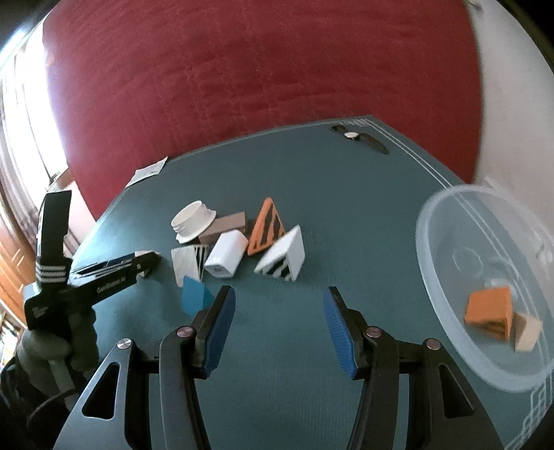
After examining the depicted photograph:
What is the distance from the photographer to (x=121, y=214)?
1.302 feet

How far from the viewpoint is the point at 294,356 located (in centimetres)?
13.6

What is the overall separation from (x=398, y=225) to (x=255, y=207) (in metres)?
0.179

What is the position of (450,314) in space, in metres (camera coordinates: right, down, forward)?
(0.109, 0.050, 0.095)

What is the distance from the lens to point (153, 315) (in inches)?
7.27

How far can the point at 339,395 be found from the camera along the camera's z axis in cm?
10.7

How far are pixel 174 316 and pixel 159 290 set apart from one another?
0.154 feet

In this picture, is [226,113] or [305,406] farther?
[226,113]

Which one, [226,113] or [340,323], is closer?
[340,323]

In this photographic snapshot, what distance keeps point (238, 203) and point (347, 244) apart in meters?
0.165

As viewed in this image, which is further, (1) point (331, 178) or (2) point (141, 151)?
(2) point (141, 151)

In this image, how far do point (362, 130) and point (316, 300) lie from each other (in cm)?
42.0

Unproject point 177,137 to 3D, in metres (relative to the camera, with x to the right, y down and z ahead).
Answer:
(-0.303, -0.299, 0.553)

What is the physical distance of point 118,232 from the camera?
337 millimetres

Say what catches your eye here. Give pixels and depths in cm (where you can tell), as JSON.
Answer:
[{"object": "orange striped wedge", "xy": [267, 227], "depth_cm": 20.1}, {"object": "white striped wedge", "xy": [282, 258], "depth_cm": 16.6}, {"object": "clear plastic bowl", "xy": [447, 287]}, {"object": "charger", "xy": [225, 258], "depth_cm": 19.2}, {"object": "small wooden block", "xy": [526, 331]}]

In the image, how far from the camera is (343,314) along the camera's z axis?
0.087 metres

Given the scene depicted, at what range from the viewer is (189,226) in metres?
0.240

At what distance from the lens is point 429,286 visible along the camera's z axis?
11.4cm
